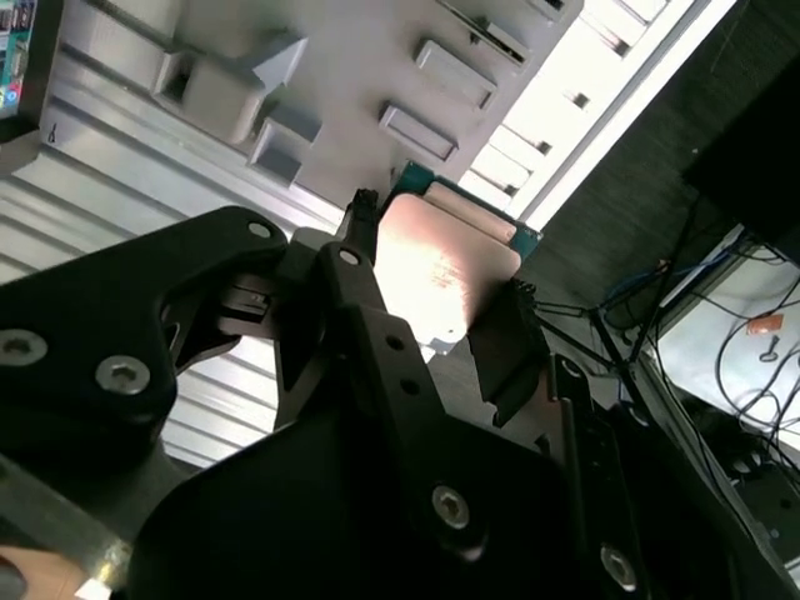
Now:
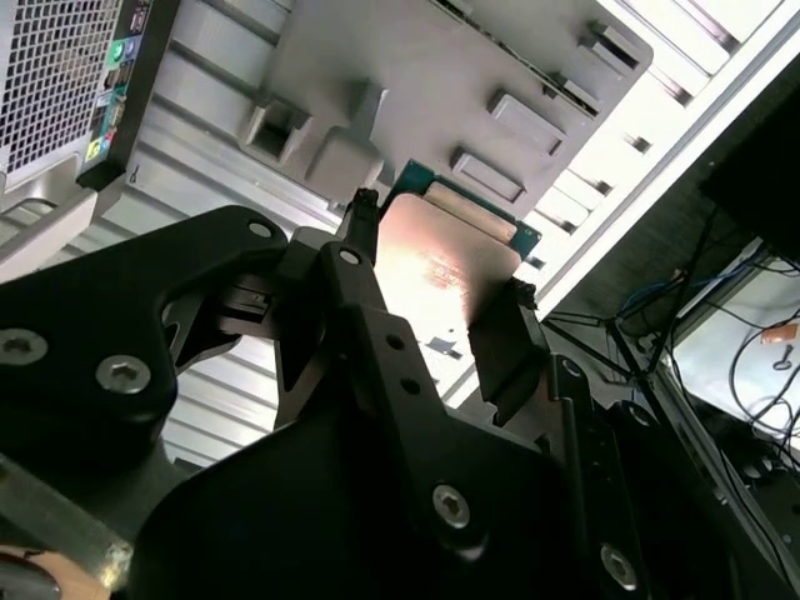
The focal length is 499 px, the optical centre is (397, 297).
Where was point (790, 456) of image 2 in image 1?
[778, 450]
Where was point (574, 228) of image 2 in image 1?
[515, 190]
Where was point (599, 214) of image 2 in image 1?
[540, 175]
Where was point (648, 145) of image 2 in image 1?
[586, 101]
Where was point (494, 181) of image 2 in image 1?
[425, 139]
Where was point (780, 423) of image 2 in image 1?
[768, 416]
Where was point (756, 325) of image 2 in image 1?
[742, 316]
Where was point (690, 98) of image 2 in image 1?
[628, 48]
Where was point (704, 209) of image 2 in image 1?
[688, 197]
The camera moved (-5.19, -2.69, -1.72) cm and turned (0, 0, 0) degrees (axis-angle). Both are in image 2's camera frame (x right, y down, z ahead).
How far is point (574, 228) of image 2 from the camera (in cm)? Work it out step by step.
Same point in image 1: (515, 190)
Lens distortion: small
Without the rotation = (515, 190) rotated by (0, 0, 0) degrees = (515, 190)
Shift in x = 515 - 574 = -59 px
Pixels from centre = 515 - 397 = 118 px
Depth = (focal length · move right - pixels from centre · move ahead) / shift = (499 · (-5.19) - 118 · (-1.72)) / (-59) = (-2589.81 - (-202.96)) / (-59) = -2386.85 / (-59) = 40.5 cm
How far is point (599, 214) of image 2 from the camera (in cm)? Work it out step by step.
Same point in image 1: (540, 175)
Lens distortion: small
Without the rotation = (540, 175) rotated by (0, 0, 0) degrees = (540, 175)
Shift in x = 540 - 599 = -59 px
Pixels from centre = 540 - 397 = 143 px
Depth = (focal length · move right - pixels from centre · move ahead) / shift = (499 · (-5.19) - 143 · (-1.72)) / (-59) = (-2589.81 - (-245.96)) / (-59) = -2343.85 / (-59) = 39.7 cm
